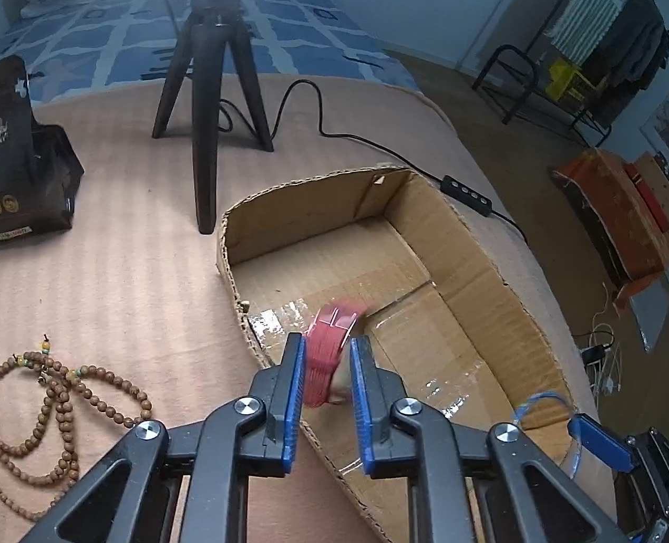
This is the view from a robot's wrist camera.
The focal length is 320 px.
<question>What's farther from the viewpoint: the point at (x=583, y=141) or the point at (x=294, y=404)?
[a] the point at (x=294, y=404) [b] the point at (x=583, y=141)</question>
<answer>b</answer>
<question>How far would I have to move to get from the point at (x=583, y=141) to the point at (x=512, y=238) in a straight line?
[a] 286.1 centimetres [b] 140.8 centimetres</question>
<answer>a</answer>
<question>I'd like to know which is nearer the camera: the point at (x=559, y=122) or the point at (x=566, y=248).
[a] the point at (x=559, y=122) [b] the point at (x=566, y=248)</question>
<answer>b</answer>
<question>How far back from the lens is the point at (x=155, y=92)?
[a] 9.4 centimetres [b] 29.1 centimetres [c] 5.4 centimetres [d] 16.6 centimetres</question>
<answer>b</answer>
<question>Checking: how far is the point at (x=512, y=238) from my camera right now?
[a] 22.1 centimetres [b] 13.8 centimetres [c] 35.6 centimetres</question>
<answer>c</answer>
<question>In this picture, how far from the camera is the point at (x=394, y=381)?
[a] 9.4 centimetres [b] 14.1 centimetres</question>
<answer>a</answer>
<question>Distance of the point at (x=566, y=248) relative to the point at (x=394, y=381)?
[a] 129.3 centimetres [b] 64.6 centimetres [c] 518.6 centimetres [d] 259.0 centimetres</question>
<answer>a</answer>
